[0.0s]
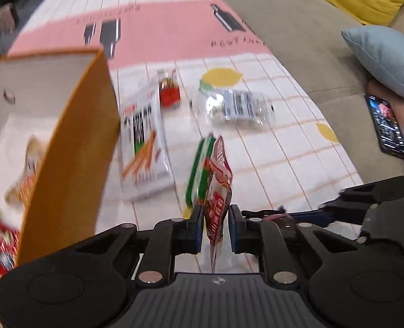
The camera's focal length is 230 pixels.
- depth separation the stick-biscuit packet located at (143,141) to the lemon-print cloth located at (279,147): 4.1 cm.
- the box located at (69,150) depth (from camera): 15.2 cm.
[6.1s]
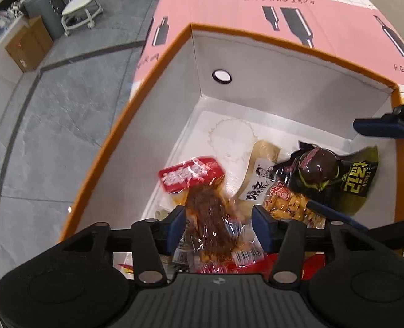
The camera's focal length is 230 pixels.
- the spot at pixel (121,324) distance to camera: 4.4 cm.
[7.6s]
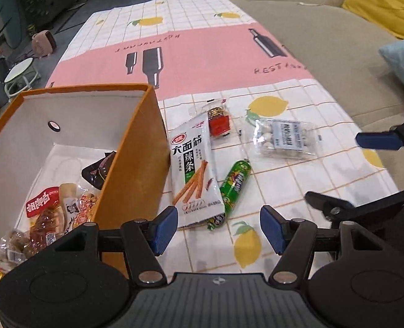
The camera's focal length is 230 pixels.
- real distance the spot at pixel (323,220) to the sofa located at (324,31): 58.0 cm.
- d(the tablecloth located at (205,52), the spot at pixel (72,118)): 31.1 cm.
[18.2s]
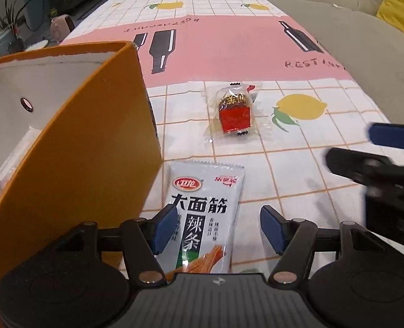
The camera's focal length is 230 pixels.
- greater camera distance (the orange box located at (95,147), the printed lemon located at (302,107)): The printed lemon.
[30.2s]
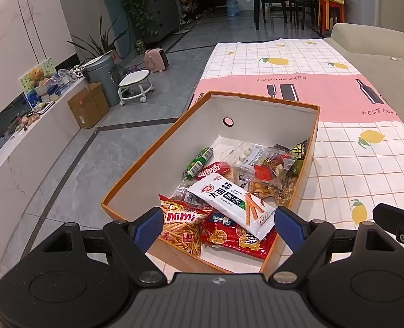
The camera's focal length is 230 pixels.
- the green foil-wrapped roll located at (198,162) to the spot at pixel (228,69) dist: 51.3 cm.
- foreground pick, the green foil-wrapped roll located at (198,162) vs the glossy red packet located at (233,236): The glossy red packet.
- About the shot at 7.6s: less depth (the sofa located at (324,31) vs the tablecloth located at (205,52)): The tablecloth.
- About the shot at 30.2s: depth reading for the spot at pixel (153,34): 271.2 cm.
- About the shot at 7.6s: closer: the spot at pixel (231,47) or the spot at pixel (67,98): The spot at pixel (67,98).
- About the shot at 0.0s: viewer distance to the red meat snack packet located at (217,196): 14.5 cm.
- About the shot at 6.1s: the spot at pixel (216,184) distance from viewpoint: 23.4 cm.
